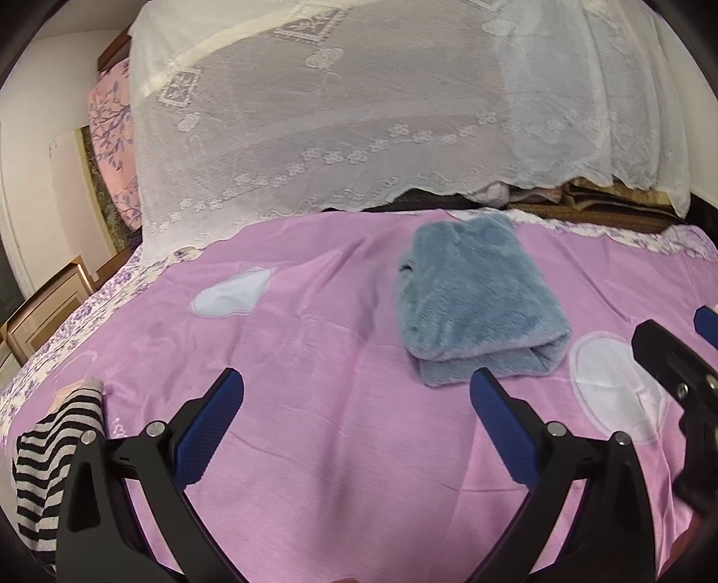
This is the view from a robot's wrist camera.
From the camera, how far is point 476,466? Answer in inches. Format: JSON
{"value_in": 6.9}

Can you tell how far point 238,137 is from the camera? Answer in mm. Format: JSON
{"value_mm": 624}

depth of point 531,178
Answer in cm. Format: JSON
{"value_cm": 52.3}

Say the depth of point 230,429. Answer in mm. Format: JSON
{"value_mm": 225}

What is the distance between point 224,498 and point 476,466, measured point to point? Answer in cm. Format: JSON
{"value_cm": 21.3}

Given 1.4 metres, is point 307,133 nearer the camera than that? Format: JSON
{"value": true}

